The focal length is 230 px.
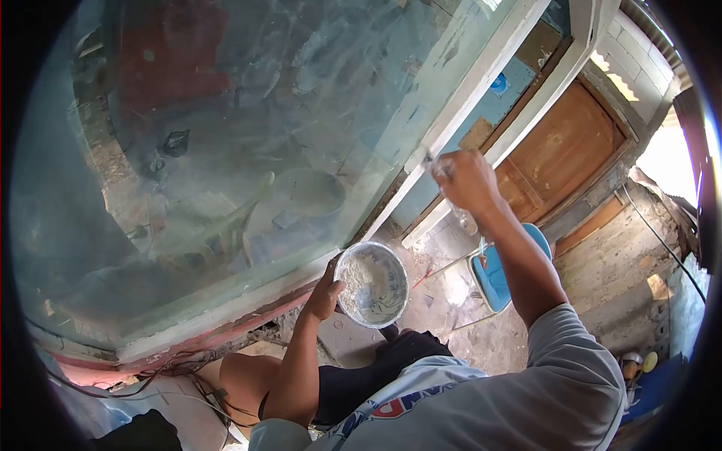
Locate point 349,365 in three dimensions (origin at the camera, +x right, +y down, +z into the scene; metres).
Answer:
(-0.049, 0.508, 0.666)

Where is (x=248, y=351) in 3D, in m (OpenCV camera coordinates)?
(-0.359, 0.425, 0.566)

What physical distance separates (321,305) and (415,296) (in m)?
1.220

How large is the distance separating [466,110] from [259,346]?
2.681 ft

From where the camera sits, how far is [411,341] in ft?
2.143

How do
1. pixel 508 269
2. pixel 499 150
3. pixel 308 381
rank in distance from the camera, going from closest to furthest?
pixel 508 269 → pixel 308 381 → pixel 499 150

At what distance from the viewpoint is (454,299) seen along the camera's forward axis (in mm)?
1599

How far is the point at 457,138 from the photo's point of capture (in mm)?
1007

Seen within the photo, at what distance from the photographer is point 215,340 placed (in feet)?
1.531

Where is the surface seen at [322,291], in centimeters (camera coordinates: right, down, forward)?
(-8.3, 15.4, 44.7)

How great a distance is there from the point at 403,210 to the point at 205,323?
4.397 feet

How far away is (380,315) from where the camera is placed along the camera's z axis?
0.534 metres

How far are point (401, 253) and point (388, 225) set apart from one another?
22.6cm

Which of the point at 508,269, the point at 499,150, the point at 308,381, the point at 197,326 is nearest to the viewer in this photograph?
the point at 508,269

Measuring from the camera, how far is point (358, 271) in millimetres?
561

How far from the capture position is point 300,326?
1.335ft

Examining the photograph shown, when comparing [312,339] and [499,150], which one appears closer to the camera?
[312,339]

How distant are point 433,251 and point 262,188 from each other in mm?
1360

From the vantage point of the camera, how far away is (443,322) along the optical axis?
1444 millimetres

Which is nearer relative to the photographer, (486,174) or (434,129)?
(486,174)

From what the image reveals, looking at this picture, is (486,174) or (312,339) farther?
(312,339)

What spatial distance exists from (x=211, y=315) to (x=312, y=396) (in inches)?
11.80

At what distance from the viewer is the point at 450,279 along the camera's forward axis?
1.679m
